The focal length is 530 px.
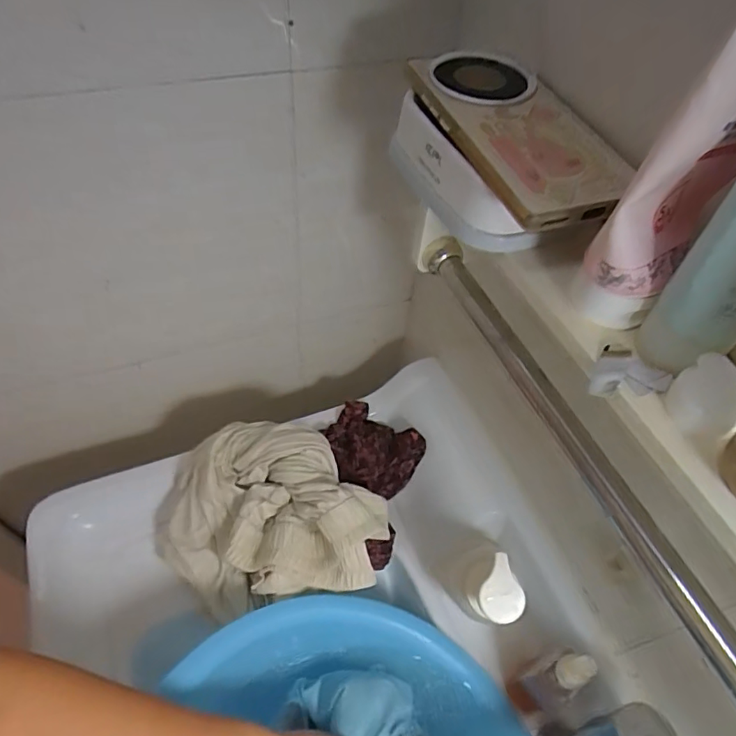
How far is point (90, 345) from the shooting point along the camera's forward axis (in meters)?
0.567

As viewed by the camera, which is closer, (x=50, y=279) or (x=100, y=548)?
(x=50, y=279)

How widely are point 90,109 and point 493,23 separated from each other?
0.341m

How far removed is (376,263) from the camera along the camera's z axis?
61.4 centimetres

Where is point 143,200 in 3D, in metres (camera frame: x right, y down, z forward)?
(-0.193, -0.145, 0.458)

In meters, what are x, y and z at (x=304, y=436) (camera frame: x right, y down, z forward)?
(-0.065, 0.070, 0.543)

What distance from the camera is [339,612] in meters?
0.492

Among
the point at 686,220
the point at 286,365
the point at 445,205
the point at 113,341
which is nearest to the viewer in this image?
the point at 686,220

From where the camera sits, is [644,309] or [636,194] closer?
[636,194]

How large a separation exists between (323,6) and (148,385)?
44.5 cm

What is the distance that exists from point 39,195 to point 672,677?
0.649 meters

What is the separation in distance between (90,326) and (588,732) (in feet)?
1.883

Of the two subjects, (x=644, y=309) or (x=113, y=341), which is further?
(x=113, y=341)

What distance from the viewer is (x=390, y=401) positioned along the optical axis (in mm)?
653

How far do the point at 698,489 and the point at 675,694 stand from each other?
1.079 feet

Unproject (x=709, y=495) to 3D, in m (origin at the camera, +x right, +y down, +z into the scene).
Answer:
(0.142, 0.053, 0.220)

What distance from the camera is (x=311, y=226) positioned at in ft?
1.810

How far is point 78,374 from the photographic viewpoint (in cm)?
58.9

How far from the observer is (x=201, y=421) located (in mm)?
731

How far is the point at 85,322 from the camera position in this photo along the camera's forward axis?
545 millimetres

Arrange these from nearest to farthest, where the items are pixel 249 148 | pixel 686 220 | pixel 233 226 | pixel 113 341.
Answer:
pixel 686 220 → pixel 249 148 → pixel 233 226 → pixel 113 341

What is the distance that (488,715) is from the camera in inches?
19.08

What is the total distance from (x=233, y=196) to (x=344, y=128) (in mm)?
119
